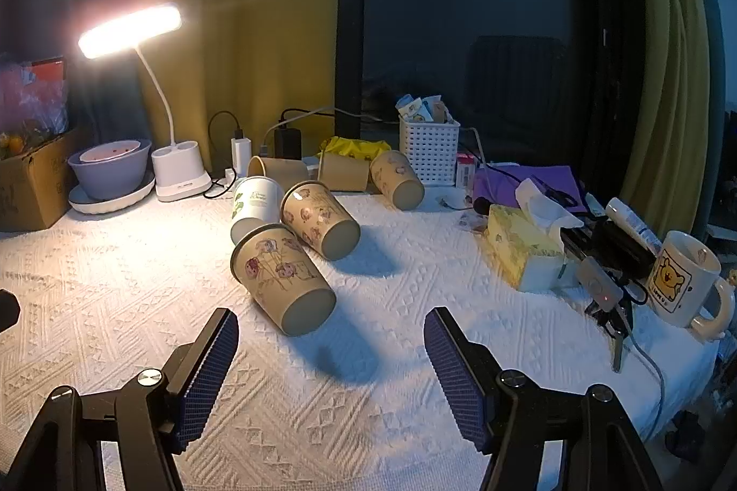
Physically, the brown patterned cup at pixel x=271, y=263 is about 10.0 centimeters in length.
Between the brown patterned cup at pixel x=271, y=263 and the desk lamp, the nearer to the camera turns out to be the brown patterned cup.
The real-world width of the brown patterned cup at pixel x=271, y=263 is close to 5.8 centimeters.
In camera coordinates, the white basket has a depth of 54.0 centimeters.
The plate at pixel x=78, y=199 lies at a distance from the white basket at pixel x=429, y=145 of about 63.2 centimeters.
